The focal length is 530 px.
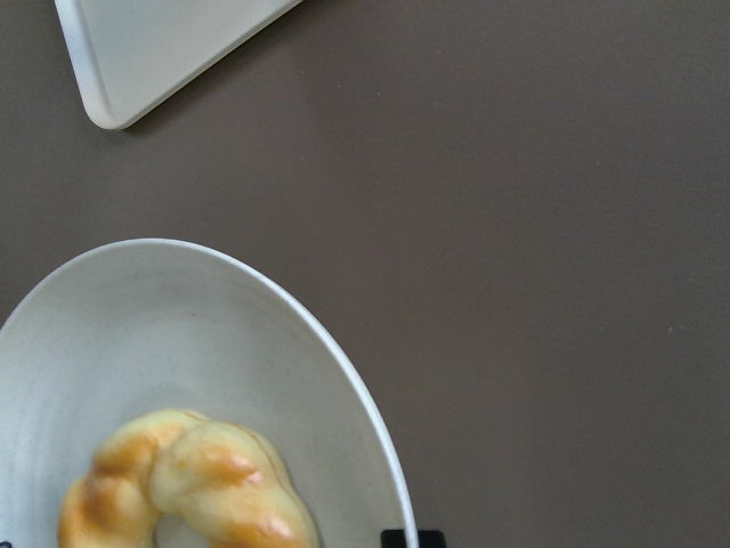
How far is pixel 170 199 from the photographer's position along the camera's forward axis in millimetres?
381

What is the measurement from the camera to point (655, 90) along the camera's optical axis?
0.843ft

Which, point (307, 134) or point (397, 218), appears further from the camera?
point (307, 134)

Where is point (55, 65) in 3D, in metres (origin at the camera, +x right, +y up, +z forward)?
(-0.256, 0.170, 0.433)

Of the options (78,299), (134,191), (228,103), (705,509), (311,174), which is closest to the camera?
(78,299)

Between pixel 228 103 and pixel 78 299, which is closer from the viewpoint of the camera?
pixel 78 299

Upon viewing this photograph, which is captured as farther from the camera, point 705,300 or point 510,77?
point 510,77

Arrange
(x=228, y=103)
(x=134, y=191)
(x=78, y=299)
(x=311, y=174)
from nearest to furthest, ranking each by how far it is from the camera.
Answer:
(x=78, y=299) < (x=311, y=174) < (x=228, y=103) < (x=134, y=191)

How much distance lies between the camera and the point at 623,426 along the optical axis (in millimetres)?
262

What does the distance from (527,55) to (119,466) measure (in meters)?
0.272

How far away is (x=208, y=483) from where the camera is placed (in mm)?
178

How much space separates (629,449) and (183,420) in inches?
8.31

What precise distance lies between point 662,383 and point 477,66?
190mm

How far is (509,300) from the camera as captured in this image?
0.285 meters

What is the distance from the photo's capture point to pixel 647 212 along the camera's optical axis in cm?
25.8

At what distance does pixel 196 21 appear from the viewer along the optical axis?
369mm

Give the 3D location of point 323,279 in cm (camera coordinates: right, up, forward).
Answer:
(-2.7, -0.4, 33.1)

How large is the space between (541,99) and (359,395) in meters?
0.191

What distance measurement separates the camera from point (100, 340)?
0.707 feet

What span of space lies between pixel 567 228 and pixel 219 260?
0.582ft

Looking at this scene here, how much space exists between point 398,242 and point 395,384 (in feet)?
0.274

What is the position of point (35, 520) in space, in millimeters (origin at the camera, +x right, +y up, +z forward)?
(-139, -104, 220)

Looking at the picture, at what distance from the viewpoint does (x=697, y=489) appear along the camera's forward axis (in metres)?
0.249
